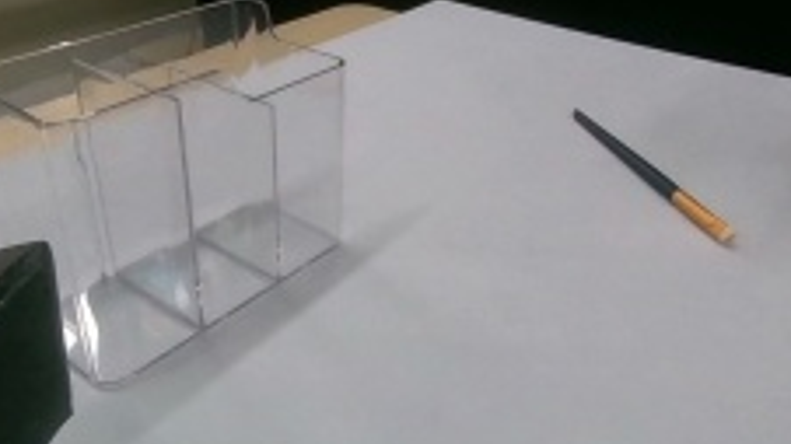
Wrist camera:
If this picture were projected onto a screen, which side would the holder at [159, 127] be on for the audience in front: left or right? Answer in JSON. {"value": "left"}
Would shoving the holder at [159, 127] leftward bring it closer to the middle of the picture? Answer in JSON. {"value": "no"}
